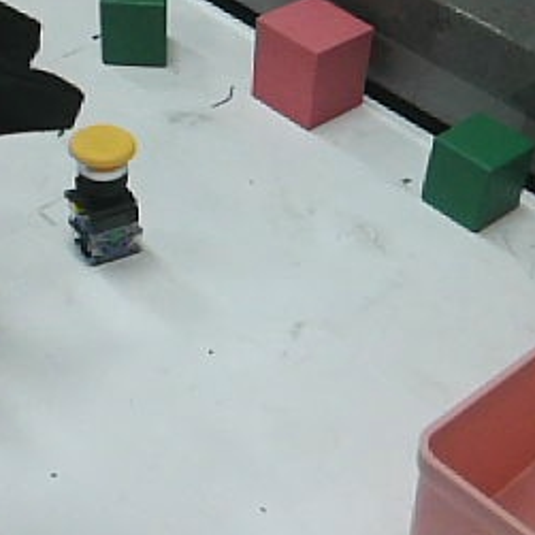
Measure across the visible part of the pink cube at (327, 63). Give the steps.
Physical size ≈ 7.9 cm
Edges: (256, 52), (366, 70)
Size in the image = √((366 − 256)² + (70 − 52)²) = 111 px
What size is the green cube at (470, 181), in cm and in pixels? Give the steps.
Physical size ≈ 6.5 cm
Edges: (452, 218), (499, 124)
Size in the image = √((499 − 452)² + (218 − 124)²) = 105 px
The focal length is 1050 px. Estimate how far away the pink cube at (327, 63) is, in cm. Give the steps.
Distance = focal length × physical size ÷ size in the image = 1050 × 7.9 ÷ 111 = 74.7 cm
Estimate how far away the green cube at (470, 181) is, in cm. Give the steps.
Distance = focal length × physical size ÷ size in the image = 1050 × 6.5 ÷ 105 = 65.0 cm
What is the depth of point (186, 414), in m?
0.56
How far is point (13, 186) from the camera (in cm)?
68.1
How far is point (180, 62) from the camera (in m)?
0.80
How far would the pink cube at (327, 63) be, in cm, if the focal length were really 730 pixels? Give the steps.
Distance = focal length × physical size ÷ size in the image = 730 × 7.9 ÷ 111 = 52.0 cm
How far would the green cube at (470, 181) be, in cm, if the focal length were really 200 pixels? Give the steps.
Distance = focal length × physical size ÷ size in the image = 200 × 6.5 ÷ 105 = 12.4 cm
